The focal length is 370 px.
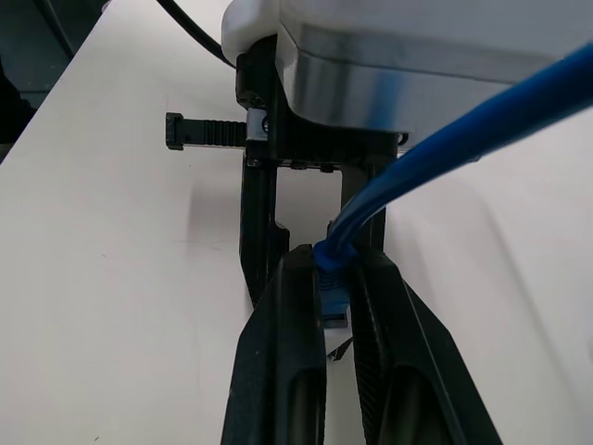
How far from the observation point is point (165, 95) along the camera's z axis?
0.200 m

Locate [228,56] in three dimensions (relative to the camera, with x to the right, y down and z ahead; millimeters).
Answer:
(-21, -54, 116)

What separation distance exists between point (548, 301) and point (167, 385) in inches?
6.55

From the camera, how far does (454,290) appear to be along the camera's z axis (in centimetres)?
16.2

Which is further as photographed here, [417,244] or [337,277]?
[417,244]

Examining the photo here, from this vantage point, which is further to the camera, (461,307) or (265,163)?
(461,307)

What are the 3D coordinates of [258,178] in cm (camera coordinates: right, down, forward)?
(-1.2, -1.5, 12.1)

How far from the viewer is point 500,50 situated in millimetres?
58

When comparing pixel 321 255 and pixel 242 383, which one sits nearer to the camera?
pixel 242 383

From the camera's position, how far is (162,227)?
157mm

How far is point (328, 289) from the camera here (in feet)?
0.290

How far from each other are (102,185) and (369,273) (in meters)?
0.138

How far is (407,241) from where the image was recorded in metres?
0.172

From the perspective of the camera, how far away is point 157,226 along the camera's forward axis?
0.157 meters

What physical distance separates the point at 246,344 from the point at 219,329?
0.251 ft

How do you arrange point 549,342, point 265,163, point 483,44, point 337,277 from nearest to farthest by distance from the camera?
point 483,44 < point 337,277 < point 265,163 < point 549,342

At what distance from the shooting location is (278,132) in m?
0.107

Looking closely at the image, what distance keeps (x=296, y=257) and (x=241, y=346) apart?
2.8 cm

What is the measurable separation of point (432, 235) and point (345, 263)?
0.352 ft

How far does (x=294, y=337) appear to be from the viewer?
6.3cm

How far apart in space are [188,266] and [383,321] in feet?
0.335

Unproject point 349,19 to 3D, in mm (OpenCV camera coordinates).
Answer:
(8, -30, 53)

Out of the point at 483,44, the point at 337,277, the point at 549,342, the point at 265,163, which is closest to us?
the point at 483,44
